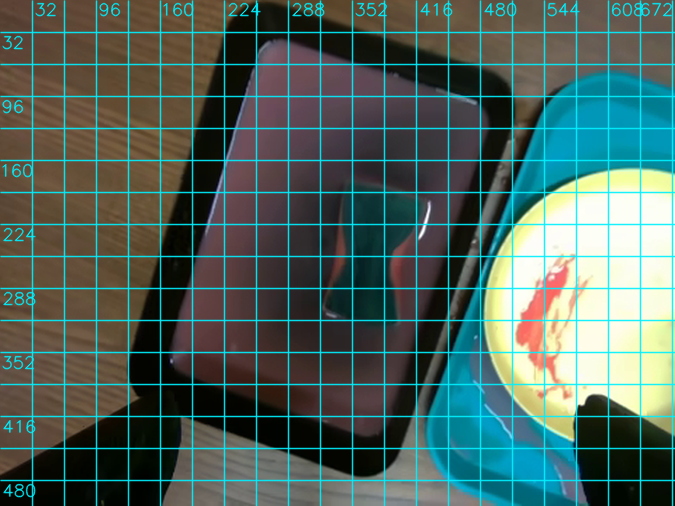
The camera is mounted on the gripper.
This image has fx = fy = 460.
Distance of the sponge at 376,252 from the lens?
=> 29.7 cm.
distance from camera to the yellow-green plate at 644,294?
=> 29.7 cm.
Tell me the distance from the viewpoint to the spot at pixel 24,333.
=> 36.4 cm.
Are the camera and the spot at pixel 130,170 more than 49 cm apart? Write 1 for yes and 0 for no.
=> 0
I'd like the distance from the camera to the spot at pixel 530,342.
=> 31.0 cm.
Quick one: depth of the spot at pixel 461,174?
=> 31.1 cm.
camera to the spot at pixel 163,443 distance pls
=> 9.2 cm.
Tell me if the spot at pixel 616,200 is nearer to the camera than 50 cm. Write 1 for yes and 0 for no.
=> 1
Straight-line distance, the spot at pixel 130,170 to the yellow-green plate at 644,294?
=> 37.7 cm.
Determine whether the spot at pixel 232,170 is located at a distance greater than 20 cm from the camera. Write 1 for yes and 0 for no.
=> 1
